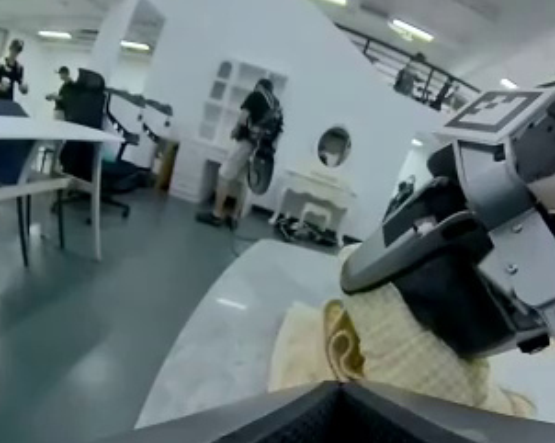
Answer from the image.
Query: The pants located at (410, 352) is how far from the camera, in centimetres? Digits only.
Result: 14.4
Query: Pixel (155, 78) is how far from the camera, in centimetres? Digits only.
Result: 381.2
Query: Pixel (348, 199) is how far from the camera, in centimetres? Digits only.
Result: 358.1
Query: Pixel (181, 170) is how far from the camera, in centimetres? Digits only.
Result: 352.1
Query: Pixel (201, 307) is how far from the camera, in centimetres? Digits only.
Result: 30.8
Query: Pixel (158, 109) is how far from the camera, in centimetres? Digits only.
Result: 344.9
